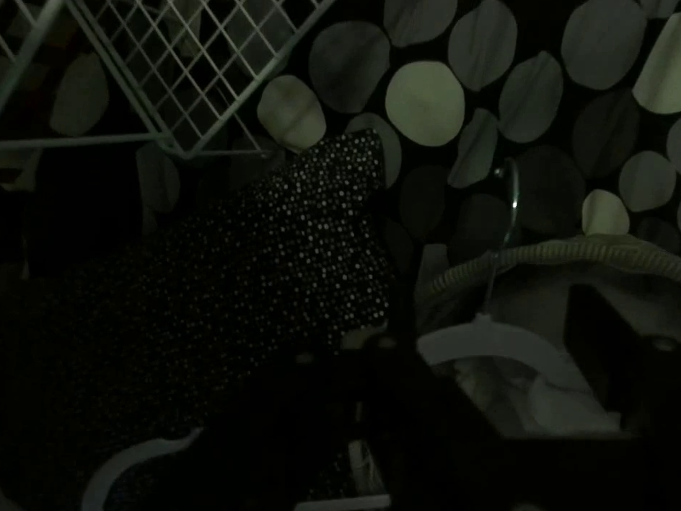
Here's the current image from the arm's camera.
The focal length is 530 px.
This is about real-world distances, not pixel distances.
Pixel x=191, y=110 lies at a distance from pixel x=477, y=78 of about 14.3 in.
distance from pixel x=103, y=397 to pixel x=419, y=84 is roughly 20.2 in
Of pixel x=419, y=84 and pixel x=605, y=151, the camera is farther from pixel x=419, y=84.
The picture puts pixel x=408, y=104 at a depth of 22.2 in.
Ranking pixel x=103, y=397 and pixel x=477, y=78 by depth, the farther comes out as pixel x=103, y=397.
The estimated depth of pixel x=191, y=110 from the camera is 27.2 in.
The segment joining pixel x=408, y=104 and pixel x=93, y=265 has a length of 16.5 in.
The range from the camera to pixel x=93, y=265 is 26.3 in.
